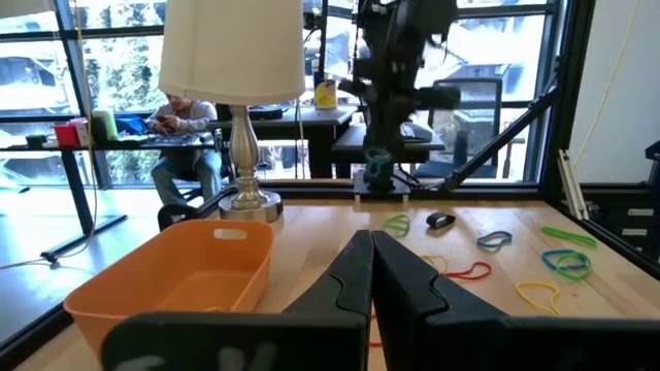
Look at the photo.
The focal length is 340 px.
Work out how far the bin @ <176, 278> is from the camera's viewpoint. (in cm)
Somewhere near 43.9 cm.

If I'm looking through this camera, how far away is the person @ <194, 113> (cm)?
Around 238.8 cm.

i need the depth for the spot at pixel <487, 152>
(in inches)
I'd say 27.9 in.

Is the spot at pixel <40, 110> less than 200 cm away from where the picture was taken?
No.

